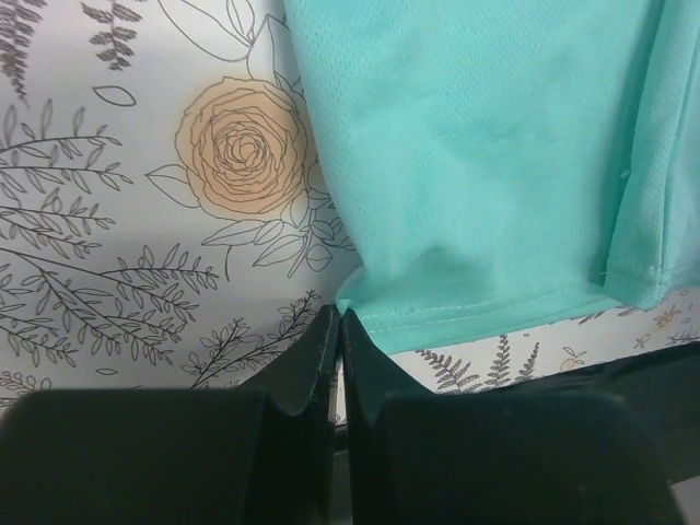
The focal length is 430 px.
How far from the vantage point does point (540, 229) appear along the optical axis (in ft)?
0.540

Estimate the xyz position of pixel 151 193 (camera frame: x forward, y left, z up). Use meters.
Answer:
(0.119, 0.053, 0.020)

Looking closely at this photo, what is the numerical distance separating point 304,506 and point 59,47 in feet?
0.366

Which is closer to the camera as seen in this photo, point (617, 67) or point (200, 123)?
point (200, 123)

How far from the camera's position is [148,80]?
0.352 ft

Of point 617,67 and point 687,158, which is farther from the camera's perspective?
point 687,158

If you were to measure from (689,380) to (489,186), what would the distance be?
0.735ft

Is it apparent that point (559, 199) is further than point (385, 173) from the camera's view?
Yes

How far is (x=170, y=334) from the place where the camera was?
0.454ft

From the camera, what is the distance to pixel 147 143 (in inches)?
4.46

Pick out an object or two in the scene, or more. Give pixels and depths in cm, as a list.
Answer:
- orange rose [235,142]: 12.1 cm

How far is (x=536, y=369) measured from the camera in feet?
0.686

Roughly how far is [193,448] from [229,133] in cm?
10.4

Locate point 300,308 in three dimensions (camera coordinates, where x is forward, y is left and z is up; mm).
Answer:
(150, 14, -15)

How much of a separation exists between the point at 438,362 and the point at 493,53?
120mm

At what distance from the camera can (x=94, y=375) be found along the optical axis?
136 millimetres

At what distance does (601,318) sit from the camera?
209 millimetres

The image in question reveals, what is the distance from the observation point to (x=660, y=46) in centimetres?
14.4
